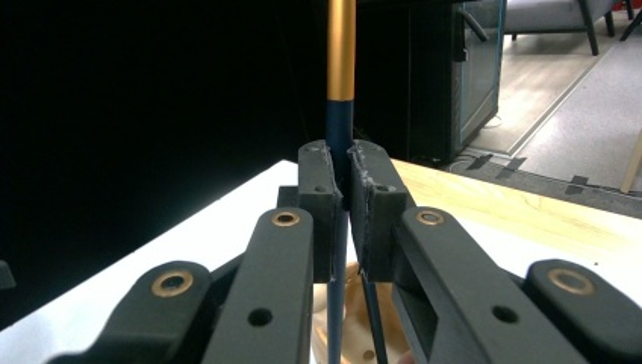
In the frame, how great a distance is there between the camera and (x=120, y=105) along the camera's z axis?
2.853 feet

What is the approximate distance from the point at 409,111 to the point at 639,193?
2.942ft

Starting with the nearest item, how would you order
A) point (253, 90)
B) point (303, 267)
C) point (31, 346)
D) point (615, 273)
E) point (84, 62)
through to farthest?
1. point (303, 267)
2. point (615, 273)
3. point (31, 346)
4. point (84, 62)
5. point (253, 90)

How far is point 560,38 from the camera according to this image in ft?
9.691

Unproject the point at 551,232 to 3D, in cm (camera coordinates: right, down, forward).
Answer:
(22.9, 5.0, 32.2)

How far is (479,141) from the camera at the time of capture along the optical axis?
175.6 cm

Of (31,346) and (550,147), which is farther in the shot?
(550,147)

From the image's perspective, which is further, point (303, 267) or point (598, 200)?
point (598, 200)

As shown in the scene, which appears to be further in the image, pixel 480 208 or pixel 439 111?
pixel 439 111

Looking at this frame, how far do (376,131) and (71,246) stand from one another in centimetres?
116.3

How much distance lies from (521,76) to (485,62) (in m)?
1.127

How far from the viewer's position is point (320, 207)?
81 millimetres

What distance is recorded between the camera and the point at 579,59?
2.421 m

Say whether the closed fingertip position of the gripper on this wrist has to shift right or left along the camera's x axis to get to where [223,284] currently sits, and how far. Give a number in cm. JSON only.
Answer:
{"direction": "left", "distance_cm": 2.9}

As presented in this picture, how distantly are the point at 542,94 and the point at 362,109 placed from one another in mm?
1382

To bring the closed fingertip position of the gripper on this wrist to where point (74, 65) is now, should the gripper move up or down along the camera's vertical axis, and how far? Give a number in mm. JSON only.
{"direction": "up", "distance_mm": 282}

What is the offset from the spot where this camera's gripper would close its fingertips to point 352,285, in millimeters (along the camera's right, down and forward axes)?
(12, 63, 106)

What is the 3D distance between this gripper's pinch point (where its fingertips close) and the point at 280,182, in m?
0.367

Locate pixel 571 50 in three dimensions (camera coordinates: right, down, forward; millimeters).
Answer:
(2017, -1049, 2621)

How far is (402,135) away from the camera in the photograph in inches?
55.12

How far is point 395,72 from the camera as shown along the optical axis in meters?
1.257

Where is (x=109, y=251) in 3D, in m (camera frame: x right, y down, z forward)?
(-0.607, 0.200, 0.944)

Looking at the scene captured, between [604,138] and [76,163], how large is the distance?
6.871 ft

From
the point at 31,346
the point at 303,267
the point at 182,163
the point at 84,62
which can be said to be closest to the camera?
the point at 303,267

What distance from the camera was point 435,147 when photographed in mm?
1449

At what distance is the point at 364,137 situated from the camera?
5.002 feet

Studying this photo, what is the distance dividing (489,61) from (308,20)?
912 millimetres
